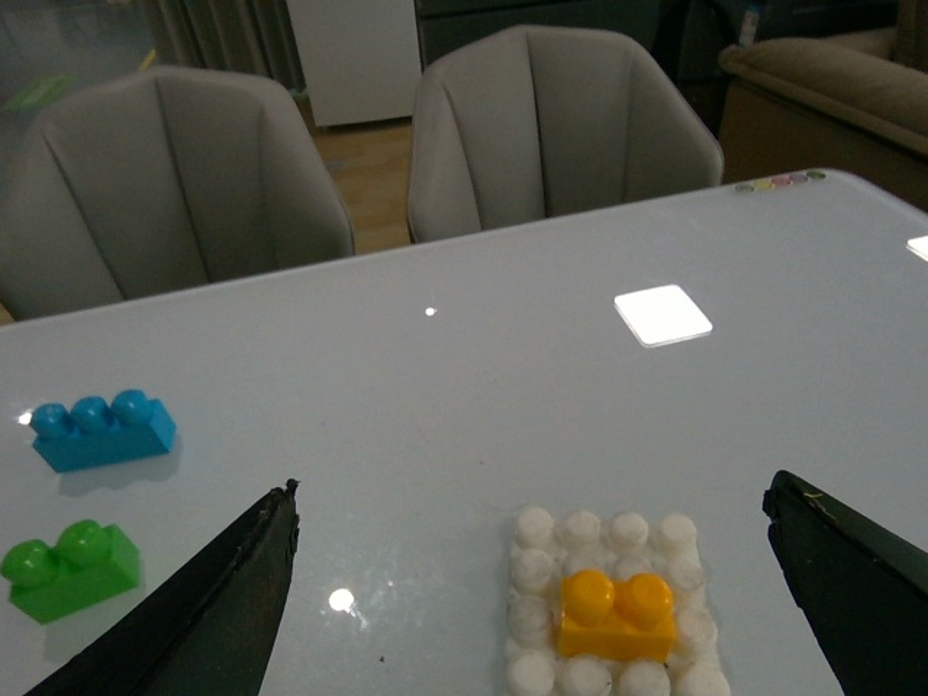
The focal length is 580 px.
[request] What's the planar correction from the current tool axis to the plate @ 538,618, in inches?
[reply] 1.4 inches to the right and 9.4 inches down
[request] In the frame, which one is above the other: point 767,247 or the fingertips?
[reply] point 767,247
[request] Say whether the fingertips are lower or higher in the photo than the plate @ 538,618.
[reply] higher
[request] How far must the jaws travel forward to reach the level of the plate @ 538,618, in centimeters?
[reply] ~14.3 centimeters
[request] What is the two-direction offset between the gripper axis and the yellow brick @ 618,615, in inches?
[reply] 3.0 inches to the right and 8.4 inches down
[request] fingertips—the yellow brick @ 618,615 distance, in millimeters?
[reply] ~258 millimeters
